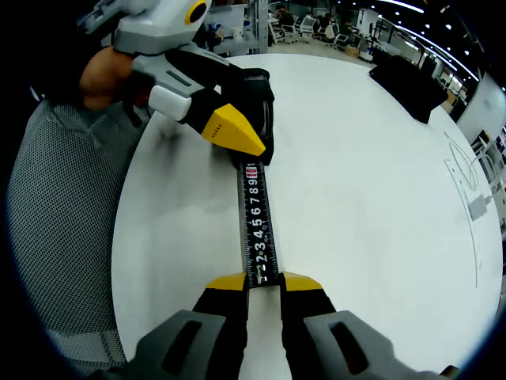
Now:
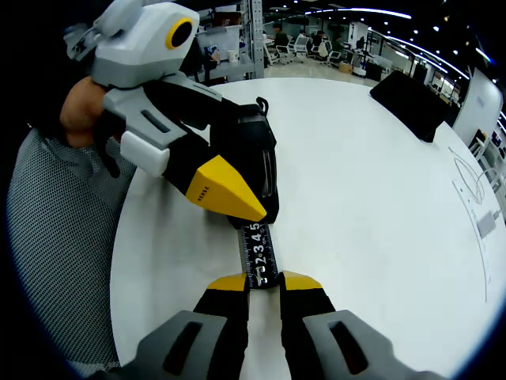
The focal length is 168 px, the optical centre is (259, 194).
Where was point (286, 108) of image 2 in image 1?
[287, 80]
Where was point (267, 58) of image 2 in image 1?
[272, 36]
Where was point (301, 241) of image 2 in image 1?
[294, 186]
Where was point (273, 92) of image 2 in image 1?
[276, 66]
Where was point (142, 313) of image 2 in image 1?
[143, 258]
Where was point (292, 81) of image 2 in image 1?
[294, 58]
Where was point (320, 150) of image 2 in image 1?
[315, 115]
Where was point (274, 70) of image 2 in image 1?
[279, 48]
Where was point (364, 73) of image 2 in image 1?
[370, 58]
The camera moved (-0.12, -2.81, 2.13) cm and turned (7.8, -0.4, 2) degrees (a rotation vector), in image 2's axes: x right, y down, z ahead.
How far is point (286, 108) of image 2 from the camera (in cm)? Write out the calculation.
Same point in image 1: (287, 80)
Lens distortion: too large to triangulate
Depth by eye ≈ 27.9 cm
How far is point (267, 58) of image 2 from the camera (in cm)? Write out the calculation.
Same point in image 1: (272, 36)
Lens distortion: too large to triangulate
Depth by eye ≈ 304.3 cm
